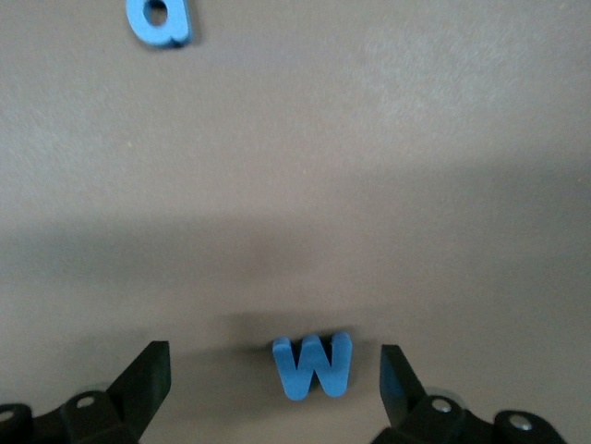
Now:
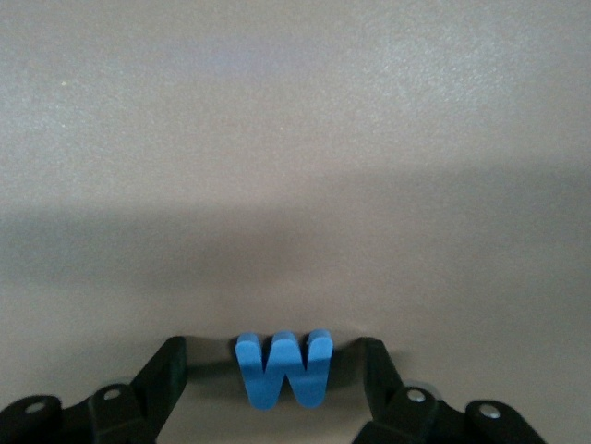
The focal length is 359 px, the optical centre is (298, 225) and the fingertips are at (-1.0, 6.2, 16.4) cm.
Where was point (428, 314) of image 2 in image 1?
[428, 305]
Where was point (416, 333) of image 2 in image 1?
[416, 322]
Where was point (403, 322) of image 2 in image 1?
[404, 313]
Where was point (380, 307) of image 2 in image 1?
[383, 301]
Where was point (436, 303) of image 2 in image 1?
[436, 296]
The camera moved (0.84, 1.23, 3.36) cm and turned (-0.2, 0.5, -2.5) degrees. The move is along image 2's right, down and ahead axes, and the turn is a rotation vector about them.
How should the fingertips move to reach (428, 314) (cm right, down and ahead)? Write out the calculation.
In image 1: (428, 305)
Lens distortion: small
Corrected for the turn = (428, 305) rotated by (0.2, -0.5, 2.5) degrees = (421, 309)
Shift in x = 421 - 428 = -7 px, too small to triangulate
Depth by eye ≈ 14.6 cm
Right of the camera = (x - centre x) · depth / focal length = (428 - 298) · 14.6 / 359 = 5.3 cm
Down from the camera = (y - centre y) · depth / focal length = (314 - 225) · 14.6 / 359 = 3.6 cm
Offset = (right, down, depth) - fingertips = (5.3, 3.6, 14.6) - (-1.0, 6.2, 16.4) = (6.3, -2.6, -1.8) cm
Would the fingertips close on that exact spot? no
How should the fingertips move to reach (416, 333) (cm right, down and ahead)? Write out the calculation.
In image 1: (416, 322)
Lens distortion: small
Corrected for the turn = (416, 322) rotated by (0.2, -0.5, 2.5) degrees = (408, 325)
Shift in x = 408 - 416 = -8 px, too small to triangulate
Depth by eye ≈ 14.7 cm
Right of the camera = (x - centre x) · depth / focal length = (416 - 298) · 14.7 / 359 = 4.8 cm
Down from the camera = (y - centre y) · depth / focal length = (333 - 225) · 14.7 / 359 = 4.4 cm
Offset = (right, down, depth) - fingertips = (4.8, 4.4, 14.7) - (-1.0, 6.2, 16.4) = (5.8, -1.8, -1.7) cm
Would the fingertips close on that exact spot? no
